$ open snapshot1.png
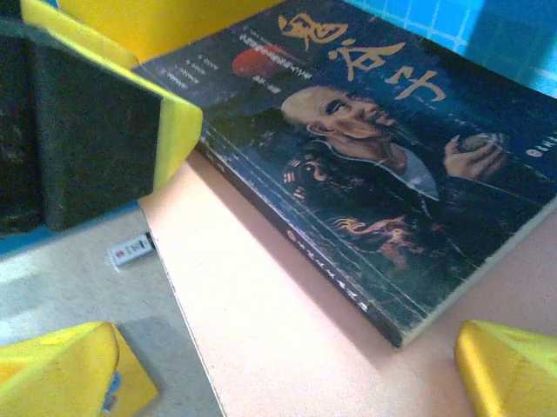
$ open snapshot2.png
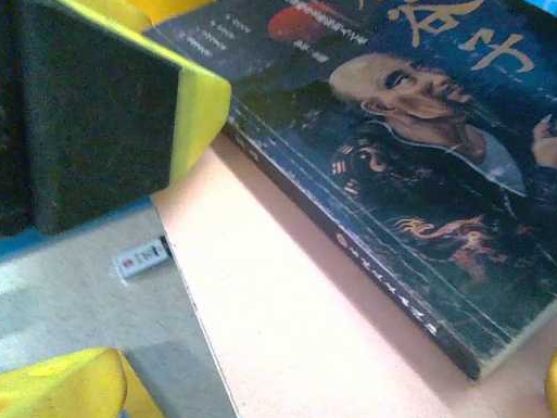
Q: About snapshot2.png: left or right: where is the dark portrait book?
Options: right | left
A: right
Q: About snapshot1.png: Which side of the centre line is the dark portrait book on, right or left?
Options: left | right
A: right
